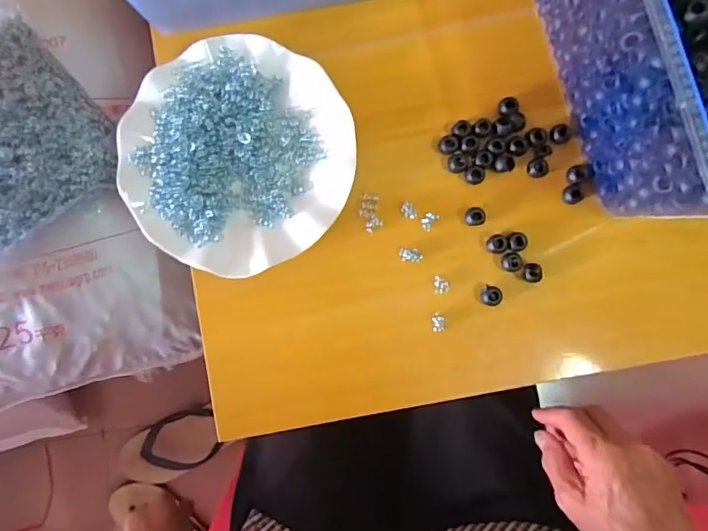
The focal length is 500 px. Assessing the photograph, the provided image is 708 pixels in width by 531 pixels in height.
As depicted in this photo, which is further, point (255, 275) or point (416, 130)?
point (416, 130)

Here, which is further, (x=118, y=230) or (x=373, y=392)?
(x=118, y=230)

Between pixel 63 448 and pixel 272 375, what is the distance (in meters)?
0.674

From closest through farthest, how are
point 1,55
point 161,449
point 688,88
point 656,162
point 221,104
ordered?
point 688,88
point 656,162
point 221,104
point 1,55
point 161,449

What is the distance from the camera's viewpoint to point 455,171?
1.368 ft

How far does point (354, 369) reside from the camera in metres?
0.393

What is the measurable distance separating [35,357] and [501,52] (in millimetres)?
508

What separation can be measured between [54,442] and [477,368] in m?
0.776

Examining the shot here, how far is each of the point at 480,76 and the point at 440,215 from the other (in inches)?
4.78

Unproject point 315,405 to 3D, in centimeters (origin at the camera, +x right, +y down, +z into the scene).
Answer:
(-3.1, 10.5, 38.4)

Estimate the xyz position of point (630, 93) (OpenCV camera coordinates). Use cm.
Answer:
(17.4, -11.0, 34.0)

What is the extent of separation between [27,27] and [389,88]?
0.367 metres

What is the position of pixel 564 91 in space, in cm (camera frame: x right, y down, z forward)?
(16.7, -14.1, 42.4)

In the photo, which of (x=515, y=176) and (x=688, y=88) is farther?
(x=515, y=176)

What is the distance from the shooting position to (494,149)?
415 millimetres

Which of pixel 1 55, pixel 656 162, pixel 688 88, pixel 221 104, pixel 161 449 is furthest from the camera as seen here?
pixel 161 449

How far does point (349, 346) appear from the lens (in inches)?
15.53

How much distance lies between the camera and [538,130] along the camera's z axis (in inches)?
16.51

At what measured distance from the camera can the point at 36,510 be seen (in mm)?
835

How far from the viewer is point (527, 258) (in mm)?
415

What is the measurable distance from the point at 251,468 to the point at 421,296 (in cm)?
25.2

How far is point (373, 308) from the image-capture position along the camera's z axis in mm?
402

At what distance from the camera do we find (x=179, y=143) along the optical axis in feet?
1.247
